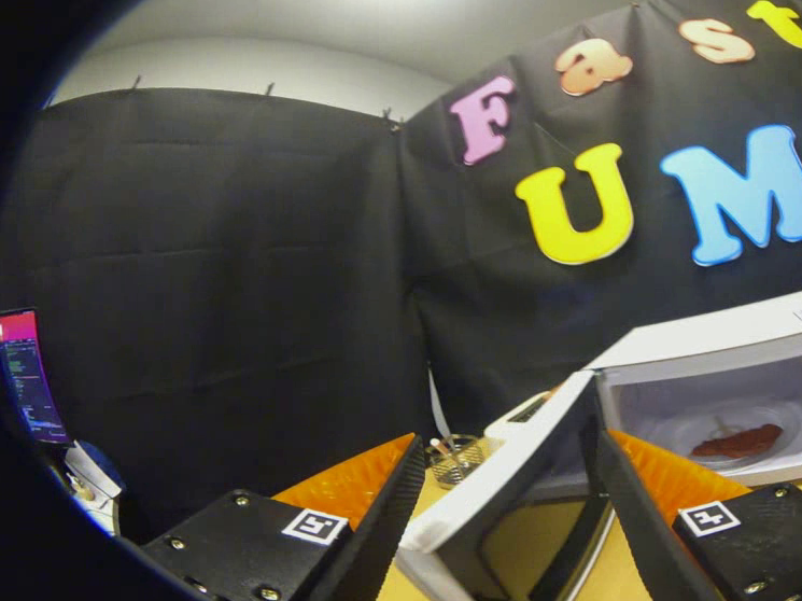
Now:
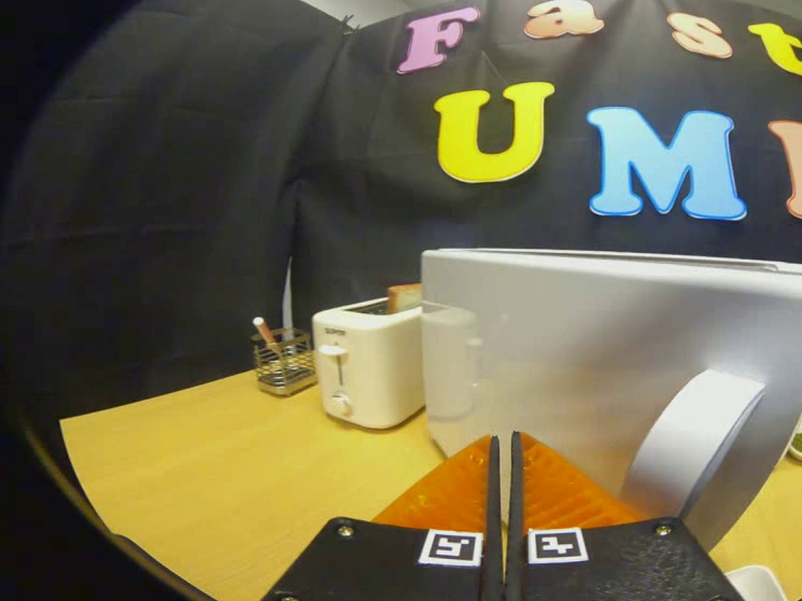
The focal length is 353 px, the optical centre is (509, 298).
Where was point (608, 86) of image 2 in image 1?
[666, 127]
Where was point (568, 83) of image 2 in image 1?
[629, 136]
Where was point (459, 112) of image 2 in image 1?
[542, 195]
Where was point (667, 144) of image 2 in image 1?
[744, 175]
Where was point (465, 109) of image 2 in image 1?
[546, 191]
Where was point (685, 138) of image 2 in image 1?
[757, 162]
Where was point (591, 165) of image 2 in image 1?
[682, 217]
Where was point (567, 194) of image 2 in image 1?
[669, 252]
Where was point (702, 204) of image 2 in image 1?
[794, 225]
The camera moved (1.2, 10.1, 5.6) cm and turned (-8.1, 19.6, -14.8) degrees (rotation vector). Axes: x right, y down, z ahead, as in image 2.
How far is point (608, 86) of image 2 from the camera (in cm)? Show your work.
In image 1: (666, 127)
Lens distortion: too large to triangulate
Estimated depth ≈ 67.8 cm
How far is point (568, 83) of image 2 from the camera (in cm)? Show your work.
In image 1: (629, 136)
Lens distortion: too large to triangulate
Estimated depth ≈ 70.6 cm
